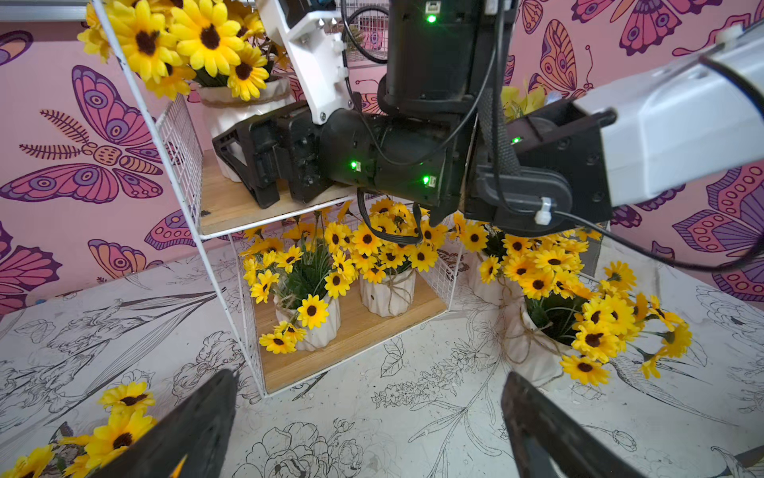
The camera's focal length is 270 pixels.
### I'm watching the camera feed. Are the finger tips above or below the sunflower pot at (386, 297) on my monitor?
below

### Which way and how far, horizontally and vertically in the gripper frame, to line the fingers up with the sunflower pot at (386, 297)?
2.5 cm to the right and 17.7 cm down

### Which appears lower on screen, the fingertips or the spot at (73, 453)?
the spot at (73, 453)

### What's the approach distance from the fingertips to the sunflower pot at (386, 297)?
approximately 26.2 cm

